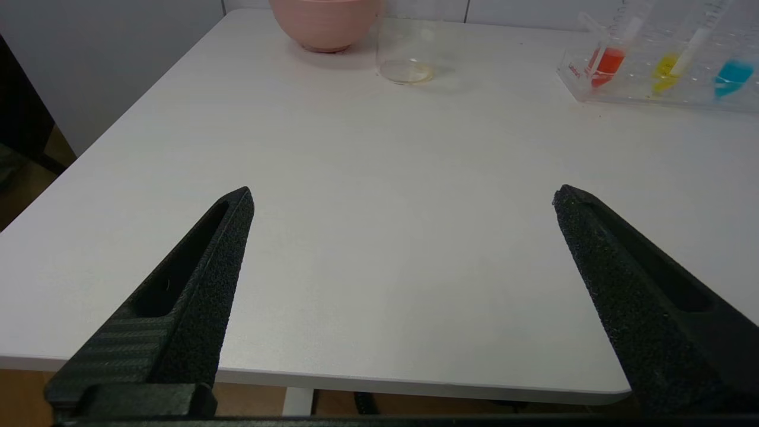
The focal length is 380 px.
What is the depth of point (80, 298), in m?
0.238
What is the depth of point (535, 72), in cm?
48.8
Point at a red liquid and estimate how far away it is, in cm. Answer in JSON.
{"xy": [612, 58], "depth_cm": 43.6}
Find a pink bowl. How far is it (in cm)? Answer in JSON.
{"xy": [328, 24], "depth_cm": 45.8}
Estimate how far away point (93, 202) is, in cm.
29.9
